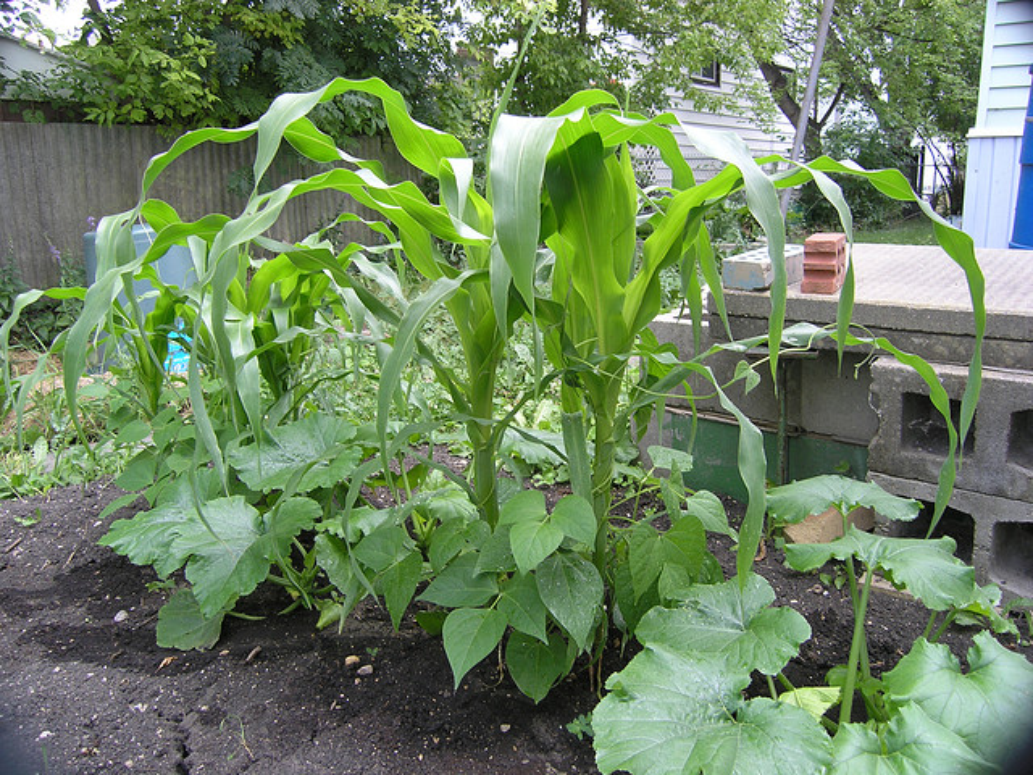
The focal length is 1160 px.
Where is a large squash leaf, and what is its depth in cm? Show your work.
Position in the image: (898, 564)
Edges: (788, 544), (974, 582)
Size in pixels = √((974 - 788)² + (582 - 544)²) = 190 px
Actual size ≈ 27.9 cm
Depth = focal length × actual size / size in pixels = 1160 × 27.9 / 190 = 170.3 cm
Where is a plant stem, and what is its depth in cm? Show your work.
Position in the image: (856, 651)
Edges: (843, 722), (869, 569)
Size in pixels = √((869 - 843)² + (722 - 569)²) = 155 px
Actual size ≈ 22.4 cm
Depth = focal length × actual size / size in pixels = 1160 × 22.4 / 155 = 167.6 cm
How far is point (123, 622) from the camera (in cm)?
208.3
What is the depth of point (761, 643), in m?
1.622
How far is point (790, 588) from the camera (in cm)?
214.2
